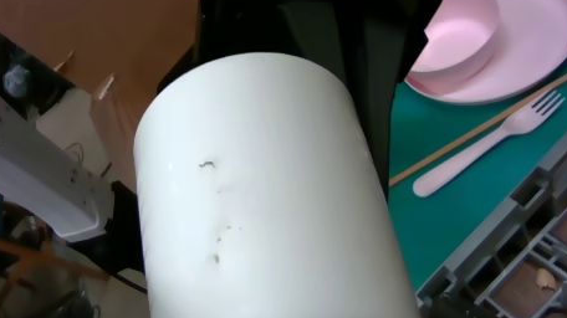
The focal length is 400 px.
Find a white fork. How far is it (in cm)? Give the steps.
Location: (529, 117)
Opposite edges: (415, 193), (561, 96)
Span in pixels = √((561 - 415)² + (193 - 96)²) = 175 px
True span ≈ 16.5 cm
Distance = focal length · true span / span in pixels = 400 · 16.5 / 175 = 37.7 cm
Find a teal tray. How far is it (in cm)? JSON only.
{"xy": [434, 221], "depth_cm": 39.7}
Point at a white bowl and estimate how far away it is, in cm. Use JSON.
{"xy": [461, 10], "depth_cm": 47.2}
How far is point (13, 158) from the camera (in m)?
0.325
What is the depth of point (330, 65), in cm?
13.9
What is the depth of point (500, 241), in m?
0.301
